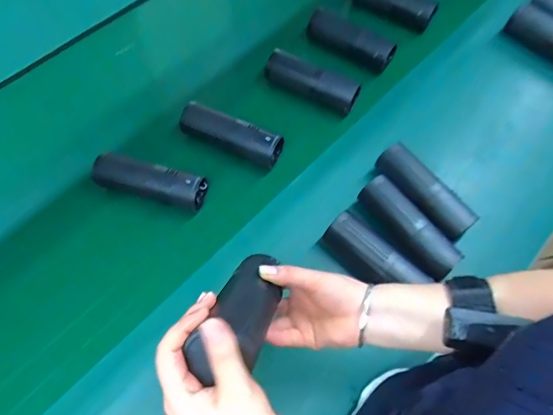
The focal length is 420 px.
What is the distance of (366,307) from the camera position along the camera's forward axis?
1.297 feet

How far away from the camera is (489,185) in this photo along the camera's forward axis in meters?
1.01

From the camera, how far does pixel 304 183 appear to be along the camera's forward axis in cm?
78.6

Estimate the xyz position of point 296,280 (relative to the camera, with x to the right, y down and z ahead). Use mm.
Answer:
(19, 69, 396)

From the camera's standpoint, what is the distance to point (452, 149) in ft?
3.06

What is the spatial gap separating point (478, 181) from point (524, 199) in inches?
5.71

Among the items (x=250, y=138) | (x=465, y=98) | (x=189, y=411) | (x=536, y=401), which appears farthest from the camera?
(x=465, y=98)

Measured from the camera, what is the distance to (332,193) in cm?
75.3

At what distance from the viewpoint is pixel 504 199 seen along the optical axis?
3.452 feet

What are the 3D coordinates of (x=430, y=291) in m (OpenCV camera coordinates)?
(0.148, 0.081, 0.405)

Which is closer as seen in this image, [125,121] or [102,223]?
[102,223]

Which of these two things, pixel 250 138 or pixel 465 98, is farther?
pixel 465 98

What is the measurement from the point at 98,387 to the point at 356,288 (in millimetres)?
441

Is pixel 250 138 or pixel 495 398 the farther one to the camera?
pixel 250 138

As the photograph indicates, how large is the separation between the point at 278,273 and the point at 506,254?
102.9 cm

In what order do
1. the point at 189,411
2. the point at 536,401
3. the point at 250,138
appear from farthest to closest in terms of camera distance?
1. the point at 250,138
2. the point at 189,411
3. the point at 536,401

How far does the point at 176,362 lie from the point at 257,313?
114mm

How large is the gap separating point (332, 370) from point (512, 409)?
1.172ft

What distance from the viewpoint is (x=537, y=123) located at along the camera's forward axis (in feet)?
2.71

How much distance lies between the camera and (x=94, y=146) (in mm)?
891

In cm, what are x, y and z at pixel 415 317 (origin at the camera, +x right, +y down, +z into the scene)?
(12.7, 10.1, 38.5)

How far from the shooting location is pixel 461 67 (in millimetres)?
752

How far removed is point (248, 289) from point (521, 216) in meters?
0.96
